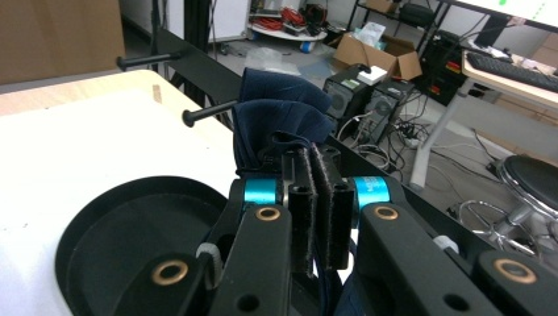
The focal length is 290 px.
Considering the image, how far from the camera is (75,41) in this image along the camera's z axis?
5.031ft

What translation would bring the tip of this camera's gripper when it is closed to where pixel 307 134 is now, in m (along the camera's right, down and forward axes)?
(0.003, -0.016, 0.006)

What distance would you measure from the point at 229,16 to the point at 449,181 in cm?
198.7

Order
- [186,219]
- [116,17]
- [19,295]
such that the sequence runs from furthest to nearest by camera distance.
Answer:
1. [116,17]
2. [186,219]
3. [19,295]

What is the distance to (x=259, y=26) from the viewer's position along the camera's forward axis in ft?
8.756

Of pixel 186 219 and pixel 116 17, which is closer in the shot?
pixel 186 219

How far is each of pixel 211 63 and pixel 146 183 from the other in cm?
18.7

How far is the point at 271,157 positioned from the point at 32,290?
254 millimetres

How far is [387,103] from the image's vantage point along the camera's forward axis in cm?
151.2

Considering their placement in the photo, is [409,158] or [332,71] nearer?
[409,158]

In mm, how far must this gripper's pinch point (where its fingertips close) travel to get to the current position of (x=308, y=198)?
33

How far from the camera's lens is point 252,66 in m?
2.348

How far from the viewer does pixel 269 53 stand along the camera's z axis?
2.660 m

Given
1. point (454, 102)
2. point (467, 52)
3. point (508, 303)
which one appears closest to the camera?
point (508, 303)

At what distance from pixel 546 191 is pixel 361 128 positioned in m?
0.868

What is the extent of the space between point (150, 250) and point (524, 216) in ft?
4.334

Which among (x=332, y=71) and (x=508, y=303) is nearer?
(x=508, y=303)

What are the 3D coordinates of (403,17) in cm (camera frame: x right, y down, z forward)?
(110.2, -123.5, 251.2)

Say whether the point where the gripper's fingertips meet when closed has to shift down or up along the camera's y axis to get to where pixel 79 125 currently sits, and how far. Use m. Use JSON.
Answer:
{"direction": "up", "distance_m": 0.050}

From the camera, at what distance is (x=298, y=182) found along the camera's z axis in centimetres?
8.5

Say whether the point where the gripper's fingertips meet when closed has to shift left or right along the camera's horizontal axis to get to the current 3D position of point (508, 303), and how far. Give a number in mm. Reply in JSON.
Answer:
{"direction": "right", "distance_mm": 30}

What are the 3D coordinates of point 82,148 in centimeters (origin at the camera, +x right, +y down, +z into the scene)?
(-25.0, -1.2, 36.1)

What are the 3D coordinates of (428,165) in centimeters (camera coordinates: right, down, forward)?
(88.7, 4.6, 168.9)

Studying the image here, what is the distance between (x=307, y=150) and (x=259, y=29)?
2.832m

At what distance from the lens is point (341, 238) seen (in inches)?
3.29

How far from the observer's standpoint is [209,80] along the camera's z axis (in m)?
0.184

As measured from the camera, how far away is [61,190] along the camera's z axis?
309mm
